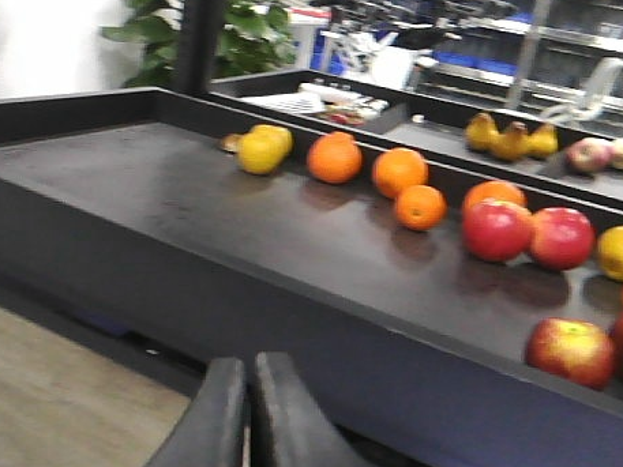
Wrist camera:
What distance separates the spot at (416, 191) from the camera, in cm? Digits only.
110.9
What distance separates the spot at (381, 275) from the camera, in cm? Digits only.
91.1
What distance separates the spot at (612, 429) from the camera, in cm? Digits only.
55.7
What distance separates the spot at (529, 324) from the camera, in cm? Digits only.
85.5
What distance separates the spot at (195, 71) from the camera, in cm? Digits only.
150.5
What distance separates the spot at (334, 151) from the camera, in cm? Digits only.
126.0
